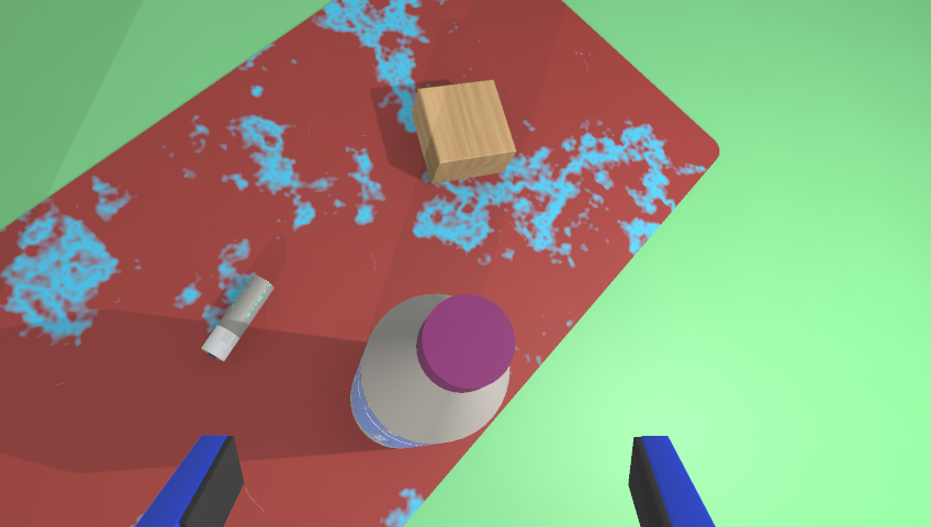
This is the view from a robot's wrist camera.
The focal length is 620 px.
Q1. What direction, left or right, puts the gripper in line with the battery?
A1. left

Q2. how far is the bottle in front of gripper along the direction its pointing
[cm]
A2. 6.9

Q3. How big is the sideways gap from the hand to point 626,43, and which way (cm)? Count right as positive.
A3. 12.3

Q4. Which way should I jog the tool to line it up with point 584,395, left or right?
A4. right

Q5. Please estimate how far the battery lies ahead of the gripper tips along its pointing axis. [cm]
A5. 20.8

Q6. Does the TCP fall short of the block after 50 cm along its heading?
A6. No.

